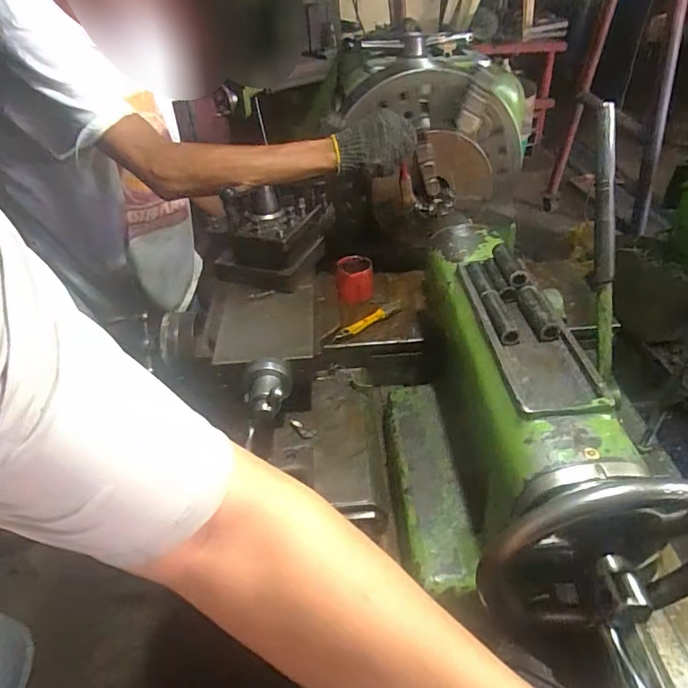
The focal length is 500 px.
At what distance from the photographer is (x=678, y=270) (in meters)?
1.586

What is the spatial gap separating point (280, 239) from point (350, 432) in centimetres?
31.1

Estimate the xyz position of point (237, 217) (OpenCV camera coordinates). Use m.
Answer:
(-0.172, -0.205, 0.802)

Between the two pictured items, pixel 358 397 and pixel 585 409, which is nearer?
pixel 585 409

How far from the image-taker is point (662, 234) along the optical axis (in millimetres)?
1661

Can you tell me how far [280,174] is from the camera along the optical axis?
0.762m

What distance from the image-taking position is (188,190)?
2.418ft

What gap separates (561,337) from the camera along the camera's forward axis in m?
0.500

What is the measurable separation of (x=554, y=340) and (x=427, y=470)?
23.2 cm

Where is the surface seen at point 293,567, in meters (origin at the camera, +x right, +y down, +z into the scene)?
(-0.028, 0.125, 0.285)

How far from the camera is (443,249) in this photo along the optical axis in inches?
26.51

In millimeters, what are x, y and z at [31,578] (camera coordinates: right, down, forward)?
(-784, 588, 1304)

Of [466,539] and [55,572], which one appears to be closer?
[466,539]

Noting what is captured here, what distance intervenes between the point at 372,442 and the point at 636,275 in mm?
1404

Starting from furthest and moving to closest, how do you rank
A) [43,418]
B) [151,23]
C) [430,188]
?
1. [151,23]
2. [430,188]
3. [43,418]

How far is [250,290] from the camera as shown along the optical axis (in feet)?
2.690

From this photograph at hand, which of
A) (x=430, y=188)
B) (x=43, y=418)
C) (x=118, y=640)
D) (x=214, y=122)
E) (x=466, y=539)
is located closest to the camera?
(x=43, y=418)

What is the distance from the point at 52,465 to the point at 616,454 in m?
0.380

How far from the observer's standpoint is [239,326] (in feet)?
2.716

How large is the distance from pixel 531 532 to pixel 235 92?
2691mm

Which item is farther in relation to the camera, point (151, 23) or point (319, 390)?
point (151, 23)

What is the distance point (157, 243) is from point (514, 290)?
787mm

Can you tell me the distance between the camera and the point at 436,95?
990mm
